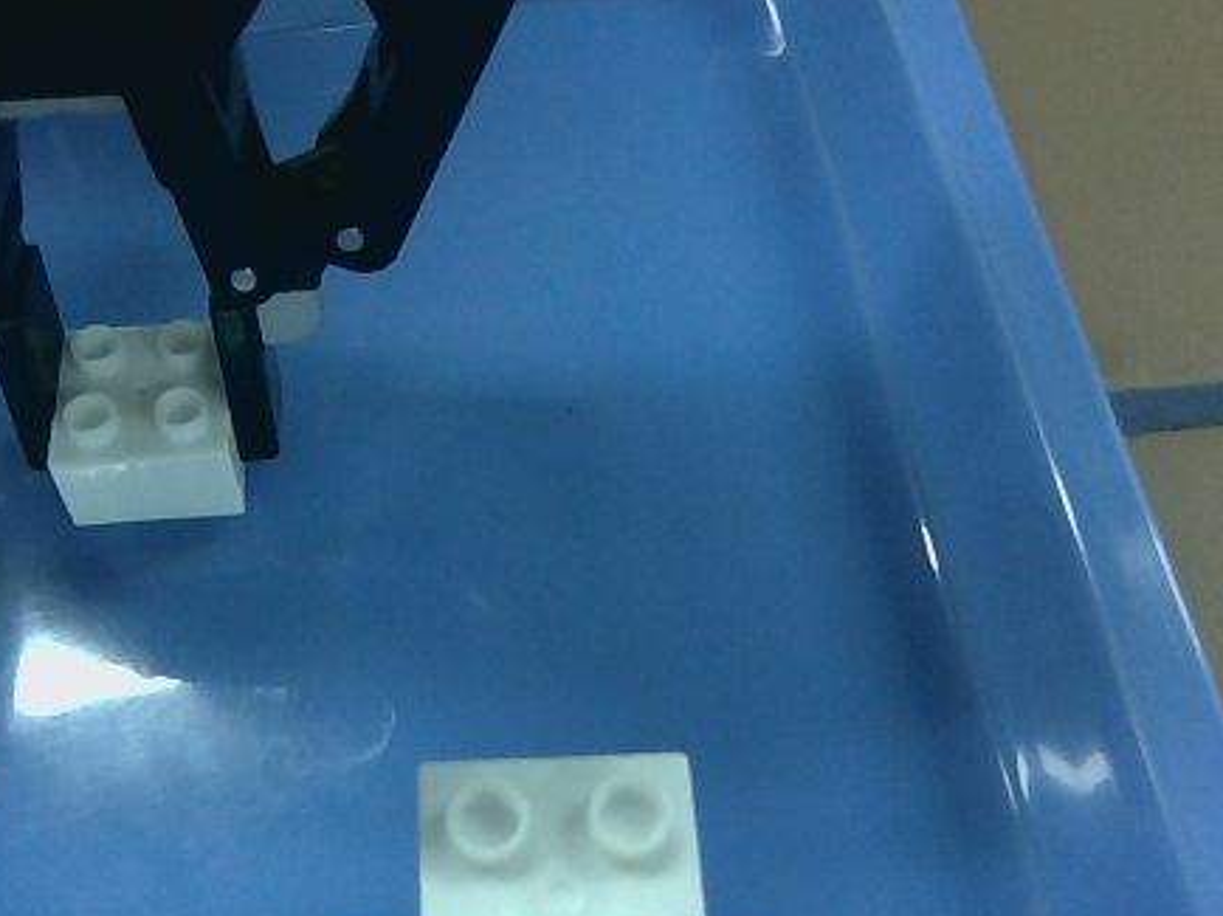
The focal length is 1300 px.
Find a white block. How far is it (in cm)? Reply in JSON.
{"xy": [562, 883], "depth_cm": 14.5}
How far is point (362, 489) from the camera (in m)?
0.252
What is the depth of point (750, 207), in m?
0.275
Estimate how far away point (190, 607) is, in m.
0.244
